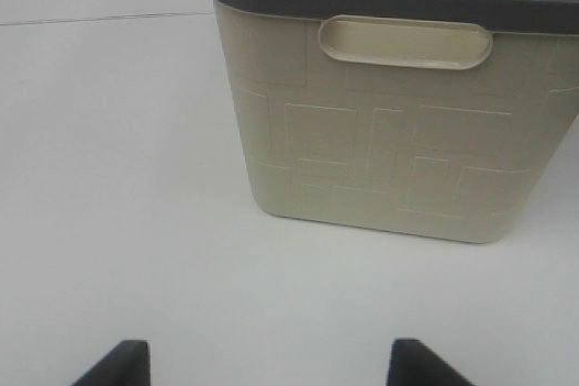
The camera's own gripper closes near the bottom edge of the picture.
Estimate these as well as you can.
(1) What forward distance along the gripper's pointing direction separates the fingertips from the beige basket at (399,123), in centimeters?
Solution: To be level with the beige basket at (399,123), the gripper must still advance 25.1 centimeters.
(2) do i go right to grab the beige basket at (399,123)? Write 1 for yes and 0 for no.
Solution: 1
